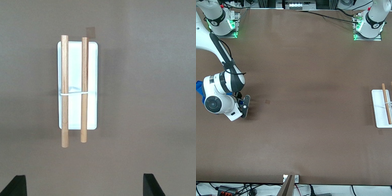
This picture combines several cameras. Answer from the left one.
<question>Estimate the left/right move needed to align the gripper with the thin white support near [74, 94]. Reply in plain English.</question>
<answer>The left/right gap between the gripper fingers and the thin white support near [74, 94] measures 4.5 cm left.</answer>
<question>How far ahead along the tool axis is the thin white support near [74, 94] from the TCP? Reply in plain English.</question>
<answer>To be level with the thin white support near [74, 94], the gripper must still advance 29.0 cm.</answer>
